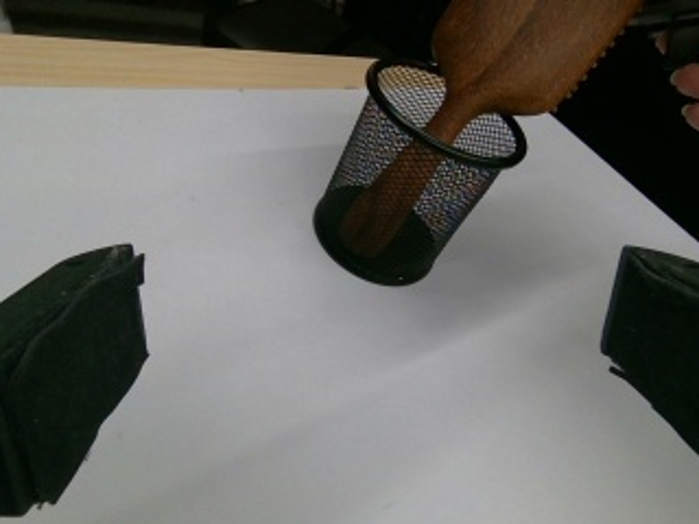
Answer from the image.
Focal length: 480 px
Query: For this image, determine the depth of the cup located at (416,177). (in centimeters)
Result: Approximately 22.9 centimeters.
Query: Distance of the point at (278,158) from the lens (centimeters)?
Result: Approximately 32.8 centimeters.
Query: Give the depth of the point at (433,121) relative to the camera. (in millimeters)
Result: Approximately 267 millimeters.
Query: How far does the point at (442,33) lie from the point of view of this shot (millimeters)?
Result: Approximately 261 millimeters.
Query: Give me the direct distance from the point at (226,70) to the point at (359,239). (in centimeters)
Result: Approximately 24.5 centimeters.
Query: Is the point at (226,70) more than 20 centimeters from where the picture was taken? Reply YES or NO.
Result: YES.
